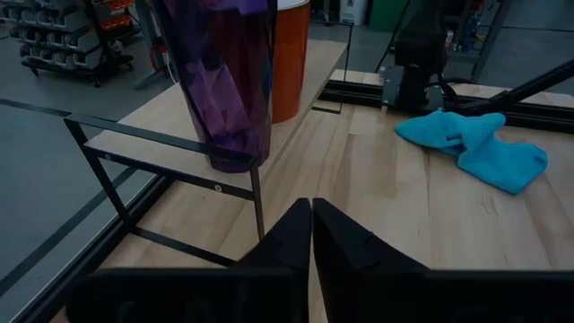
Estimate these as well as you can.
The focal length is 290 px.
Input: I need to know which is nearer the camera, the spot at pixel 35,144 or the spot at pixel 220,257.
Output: The spot at pixel 220,257.
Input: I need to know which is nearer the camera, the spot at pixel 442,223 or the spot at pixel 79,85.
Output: The spot at pixel 442,223.
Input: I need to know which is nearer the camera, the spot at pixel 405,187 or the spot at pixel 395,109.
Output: The spot at pixel 405,187.
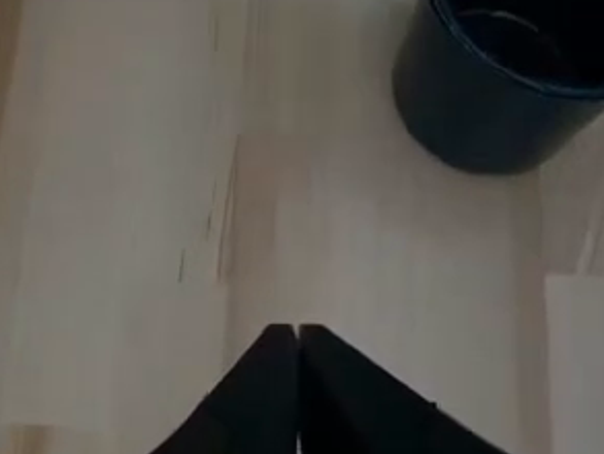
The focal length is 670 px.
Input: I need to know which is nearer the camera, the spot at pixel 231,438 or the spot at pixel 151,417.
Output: The spot at pixel 231,438.
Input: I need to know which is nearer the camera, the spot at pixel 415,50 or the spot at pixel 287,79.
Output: The spot at pixel 415,50.
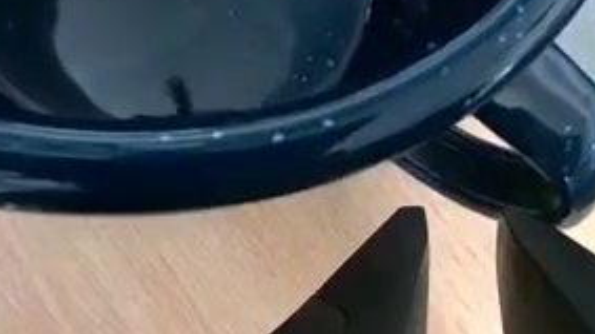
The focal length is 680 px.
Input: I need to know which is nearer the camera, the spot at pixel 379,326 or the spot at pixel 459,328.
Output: The spot at pixel 379,326.
